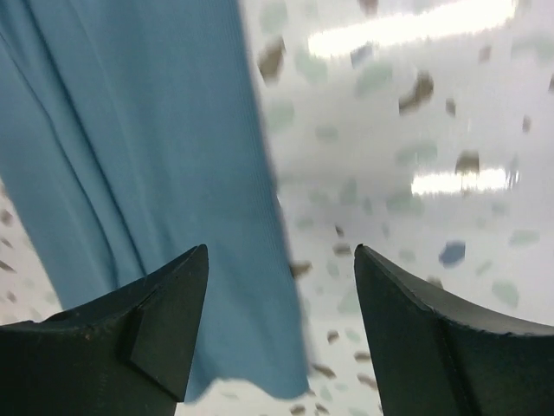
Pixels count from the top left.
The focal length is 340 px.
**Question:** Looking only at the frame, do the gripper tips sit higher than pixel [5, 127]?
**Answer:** no

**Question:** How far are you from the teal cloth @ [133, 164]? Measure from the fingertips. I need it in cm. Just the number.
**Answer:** 12.1

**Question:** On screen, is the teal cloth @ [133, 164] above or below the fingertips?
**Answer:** above

